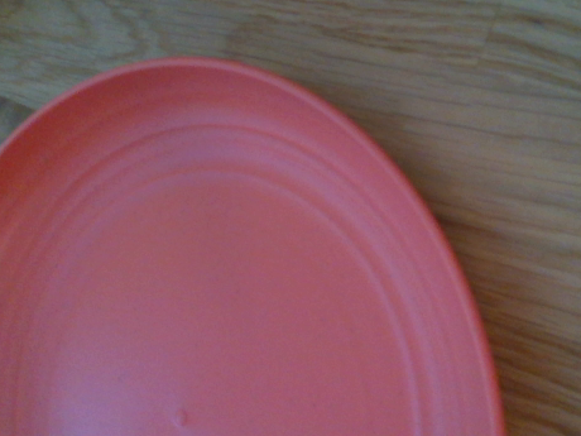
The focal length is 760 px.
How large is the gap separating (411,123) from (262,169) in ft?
0.14

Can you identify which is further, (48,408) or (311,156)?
(48,408)

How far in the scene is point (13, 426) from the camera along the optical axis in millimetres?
250

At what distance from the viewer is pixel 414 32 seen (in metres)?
0.20

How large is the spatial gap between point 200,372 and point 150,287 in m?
0.03

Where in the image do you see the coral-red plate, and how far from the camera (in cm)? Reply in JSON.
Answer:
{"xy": [202, 315], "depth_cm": 22.1}

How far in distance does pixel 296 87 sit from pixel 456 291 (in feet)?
0.20

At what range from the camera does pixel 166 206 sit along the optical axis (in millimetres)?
232

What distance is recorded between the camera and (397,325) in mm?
189

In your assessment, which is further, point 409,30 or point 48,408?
point 48,408

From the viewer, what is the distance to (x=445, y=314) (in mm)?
176

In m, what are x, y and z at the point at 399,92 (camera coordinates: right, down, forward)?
(0.029, -0.033, 0.201)

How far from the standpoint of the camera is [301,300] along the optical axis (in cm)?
20.5

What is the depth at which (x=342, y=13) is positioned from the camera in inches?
8.34

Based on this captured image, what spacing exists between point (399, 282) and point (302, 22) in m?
0.08

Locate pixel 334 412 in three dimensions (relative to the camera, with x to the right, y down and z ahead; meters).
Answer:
(0.011, 0.050, 0.197)

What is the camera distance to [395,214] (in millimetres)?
183
